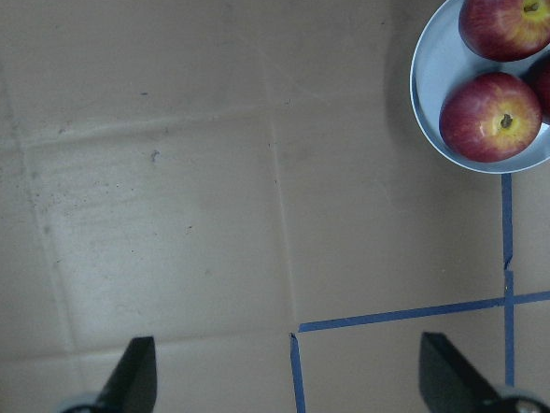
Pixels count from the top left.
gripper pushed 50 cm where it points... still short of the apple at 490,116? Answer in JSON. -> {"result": false}
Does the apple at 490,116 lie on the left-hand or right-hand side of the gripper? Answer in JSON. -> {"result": "right"}
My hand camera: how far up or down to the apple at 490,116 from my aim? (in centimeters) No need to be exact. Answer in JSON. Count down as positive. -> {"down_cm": -10}
